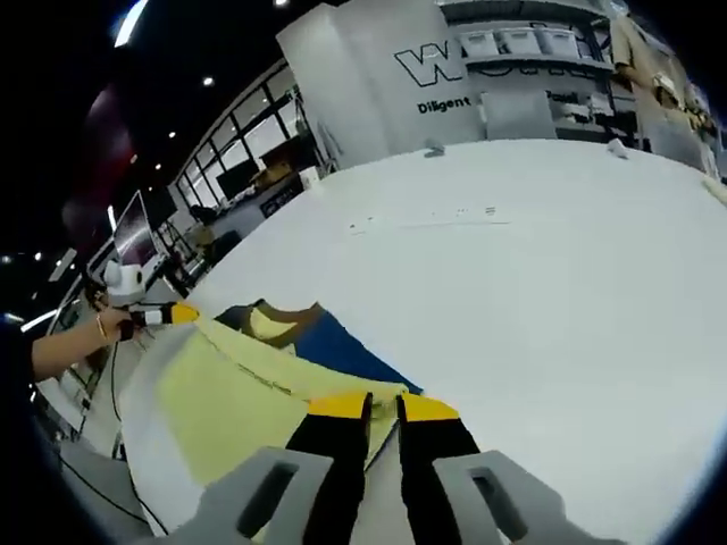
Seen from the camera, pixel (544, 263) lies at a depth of 0.201 meters.
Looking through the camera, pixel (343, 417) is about 0.079 meters away.
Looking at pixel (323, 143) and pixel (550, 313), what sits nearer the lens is pixel (550, 313).
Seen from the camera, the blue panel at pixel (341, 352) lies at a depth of 0.200 meters.
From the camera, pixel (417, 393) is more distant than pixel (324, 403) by 0.065 meters.
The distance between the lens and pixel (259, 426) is 0.161 meters.
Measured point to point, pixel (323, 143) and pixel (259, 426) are 2.589 meters apart.
